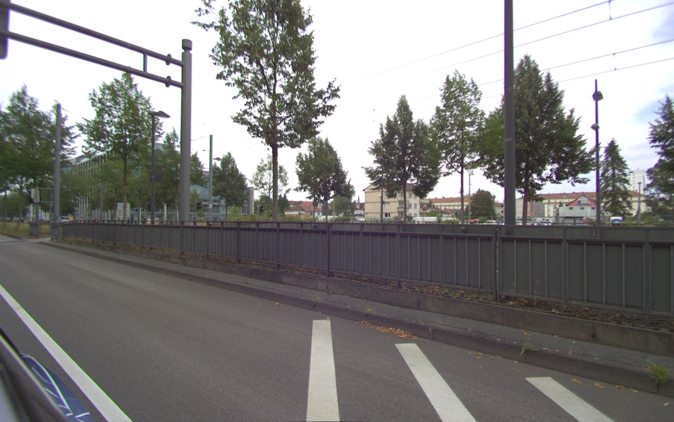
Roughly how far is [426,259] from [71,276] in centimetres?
897

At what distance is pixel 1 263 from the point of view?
11726 millimetres

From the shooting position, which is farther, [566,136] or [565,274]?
[566,136]

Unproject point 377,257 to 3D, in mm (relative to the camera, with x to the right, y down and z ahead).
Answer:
(713, 719, 5479)

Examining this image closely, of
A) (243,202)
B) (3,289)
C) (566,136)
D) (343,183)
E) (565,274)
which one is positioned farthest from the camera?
(243,202)

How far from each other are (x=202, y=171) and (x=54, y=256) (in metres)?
22.8

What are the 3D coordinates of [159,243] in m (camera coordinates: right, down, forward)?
(-5.36, 1.01, 10.90)

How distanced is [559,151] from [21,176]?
1596 inches

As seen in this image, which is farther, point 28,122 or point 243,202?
point 243,202

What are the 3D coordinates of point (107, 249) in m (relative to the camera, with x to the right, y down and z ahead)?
(-8.78, 1.49, 13.73)

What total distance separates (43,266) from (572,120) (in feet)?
92.6

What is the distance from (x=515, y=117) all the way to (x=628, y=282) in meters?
2.13

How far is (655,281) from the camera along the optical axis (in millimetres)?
3399

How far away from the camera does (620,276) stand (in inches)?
141

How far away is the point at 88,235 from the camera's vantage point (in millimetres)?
15972

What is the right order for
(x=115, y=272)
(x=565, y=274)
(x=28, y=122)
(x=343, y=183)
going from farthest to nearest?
(x=343, y=183)
(x=28, y=122)
(x=115, y=272)
(x=565, y=274)

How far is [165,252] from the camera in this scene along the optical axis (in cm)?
1070

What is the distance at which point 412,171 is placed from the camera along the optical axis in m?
31.4

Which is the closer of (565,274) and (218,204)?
(565,274)

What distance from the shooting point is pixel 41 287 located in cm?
767

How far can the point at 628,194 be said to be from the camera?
2909 inches

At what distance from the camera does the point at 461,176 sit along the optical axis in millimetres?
16545

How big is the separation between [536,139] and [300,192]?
23785 millimetres
